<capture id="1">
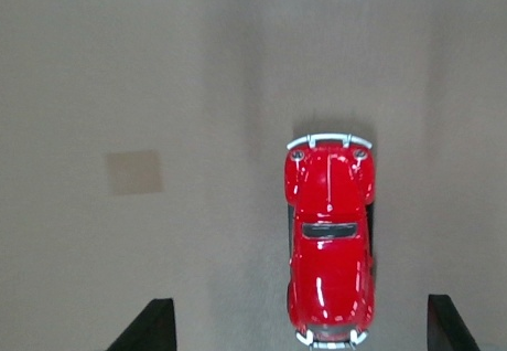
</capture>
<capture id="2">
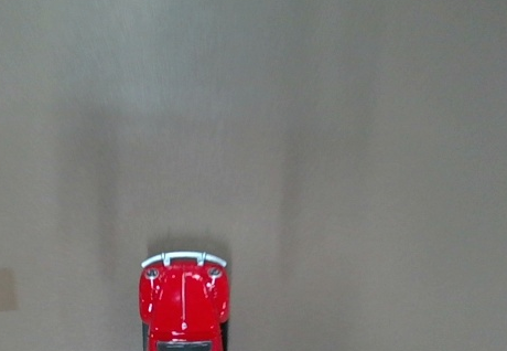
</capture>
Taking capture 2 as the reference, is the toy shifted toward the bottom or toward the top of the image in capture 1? toward the top
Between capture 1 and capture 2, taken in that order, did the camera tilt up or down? up
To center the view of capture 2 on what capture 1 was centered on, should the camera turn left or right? left
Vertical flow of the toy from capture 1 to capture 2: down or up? down
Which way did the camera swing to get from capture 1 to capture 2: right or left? right
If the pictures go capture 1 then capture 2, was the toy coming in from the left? no
